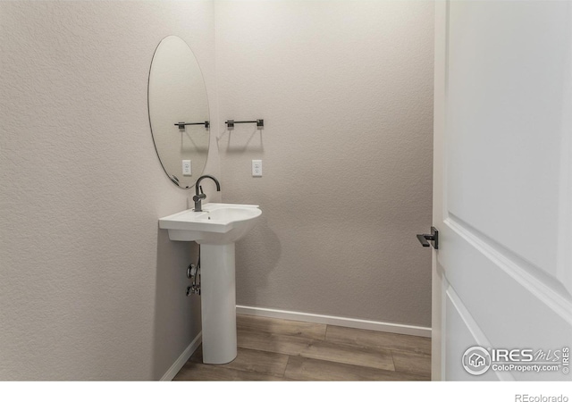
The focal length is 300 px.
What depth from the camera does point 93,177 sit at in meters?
1.18

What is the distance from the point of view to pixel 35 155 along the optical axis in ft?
3.15

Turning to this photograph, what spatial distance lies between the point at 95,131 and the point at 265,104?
50.7 inches

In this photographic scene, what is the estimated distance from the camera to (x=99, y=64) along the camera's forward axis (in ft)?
3.92

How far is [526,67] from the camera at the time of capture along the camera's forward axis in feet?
1.53

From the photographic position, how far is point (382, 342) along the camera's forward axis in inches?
80.3

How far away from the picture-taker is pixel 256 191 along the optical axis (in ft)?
7.55

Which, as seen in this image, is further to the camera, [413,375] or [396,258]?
[396,258]

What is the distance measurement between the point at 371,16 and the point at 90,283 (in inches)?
87.2

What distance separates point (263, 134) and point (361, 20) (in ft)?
3.33

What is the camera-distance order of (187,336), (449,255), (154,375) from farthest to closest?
1. (187,336)
2. (154,375)
3. (449,255)

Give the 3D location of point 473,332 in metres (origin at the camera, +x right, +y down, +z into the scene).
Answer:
(0.44, 0.31, 0.70)

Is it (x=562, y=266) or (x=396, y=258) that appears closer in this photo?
(x=562, y=266)

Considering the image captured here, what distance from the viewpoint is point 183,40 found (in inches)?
72.4

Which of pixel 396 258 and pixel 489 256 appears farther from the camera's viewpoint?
pixel 396 258

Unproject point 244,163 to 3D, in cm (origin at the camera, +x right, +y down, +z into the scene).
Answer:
(-32, -29, 230)

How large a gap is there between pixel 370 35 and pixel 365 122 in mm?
577

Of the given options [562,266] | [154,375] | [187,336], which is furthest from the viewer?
[187,336]

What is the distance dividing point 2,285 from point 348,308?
76.8 inches

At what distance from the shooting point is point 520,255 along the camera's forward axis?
488 millimetres

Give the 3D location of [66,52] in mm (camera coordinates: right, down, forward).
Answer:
(-776, -526, 1058)

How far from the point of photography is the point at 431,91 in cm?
195

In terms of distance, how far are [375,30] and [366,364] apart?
2140mm
